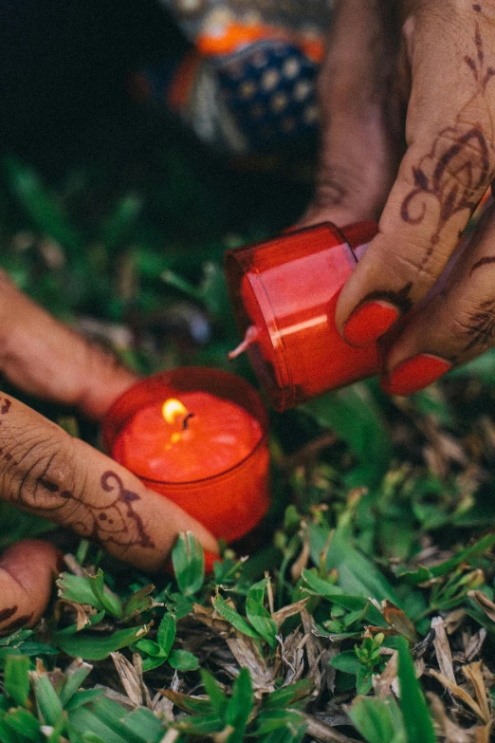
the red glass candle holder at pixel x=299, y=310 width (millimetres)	48
